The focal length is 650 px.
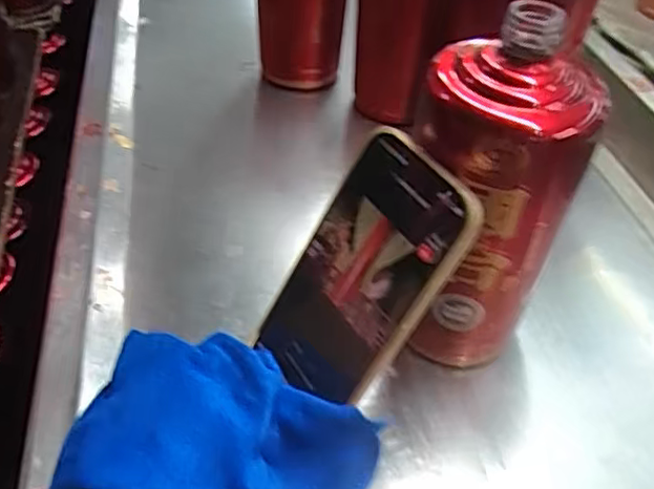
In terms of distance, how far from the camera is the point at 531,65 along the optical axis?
0.885ft

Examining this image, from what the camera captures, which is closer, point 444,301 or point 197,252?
point 444,301

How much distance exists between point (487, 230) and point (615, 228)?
20.5 centimetres

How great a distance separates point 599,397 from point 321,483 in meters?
0.171

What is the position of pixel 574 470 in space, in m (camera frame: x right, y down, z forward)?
(0.130, 0.119, 0.335)

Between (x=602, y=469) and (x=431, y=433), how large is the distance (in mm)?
91

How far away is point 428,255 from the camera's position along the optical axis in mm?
283

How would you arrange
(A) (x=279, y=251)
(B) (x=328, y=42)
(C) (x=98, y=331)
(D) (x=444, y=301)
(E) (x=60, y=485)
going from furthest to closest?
(B) (x=328, y=42)
(A) (x=279, y=251)
(C) (x=98, y=331)
(D) (x=444, y=301)
(E) (x=60, y=485)

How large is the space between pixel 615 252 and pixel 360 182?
221 millimetres

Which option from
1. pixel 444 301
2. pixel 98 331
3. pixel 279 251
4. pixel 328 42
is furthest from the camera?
pixel 328 42

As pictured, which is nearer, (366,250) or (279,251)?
(366,250)

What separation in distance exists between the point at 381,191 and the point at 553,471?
174mm

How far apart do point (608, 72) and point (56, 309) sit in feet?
1.457

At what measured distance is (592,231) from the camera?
0.447 m

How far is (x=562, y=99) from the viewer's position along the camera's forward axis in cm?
27.1

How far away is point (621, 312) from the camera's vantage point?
16.14 inches

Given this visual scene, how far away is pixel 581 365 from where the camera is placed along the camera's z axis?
0.382 meters

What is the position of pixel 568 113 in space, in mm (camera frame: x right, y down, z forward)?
(101, -55, 267)

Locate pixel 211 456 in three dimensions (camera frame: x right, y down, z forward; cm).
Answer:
(-5.1, 9.3, 28.8)

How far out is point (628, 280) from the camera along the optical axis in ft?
1.396

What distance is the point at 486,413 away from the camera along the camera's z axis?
14.11 inches

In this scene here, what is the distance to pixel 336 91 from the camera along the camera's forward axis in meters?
0.584

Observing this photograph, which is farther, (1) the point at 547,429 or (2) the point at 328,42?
(2) the point at 328,42
